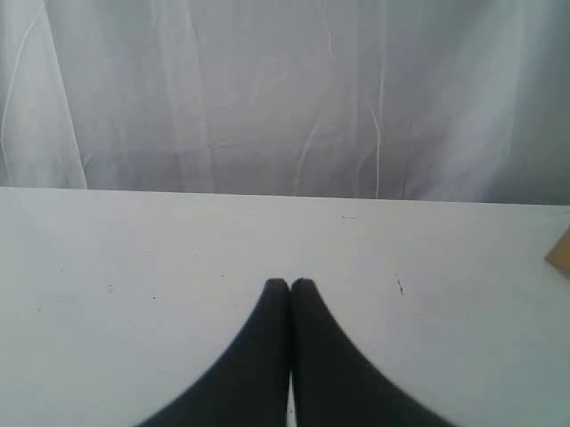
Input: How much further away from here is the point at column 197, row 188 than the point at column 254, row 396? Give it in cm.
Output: 79.5 cm
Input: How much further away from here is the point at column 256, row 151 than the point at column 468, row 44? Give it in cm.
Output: 11.0 cm
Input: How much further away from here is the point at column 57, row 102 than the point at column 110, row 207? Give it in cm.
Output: 11.3 cm
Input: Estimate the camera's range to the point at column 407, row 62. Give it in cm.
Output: 72.8 cm
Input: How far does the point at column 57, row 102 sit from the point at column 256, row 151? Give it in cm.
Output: 37.7 cm
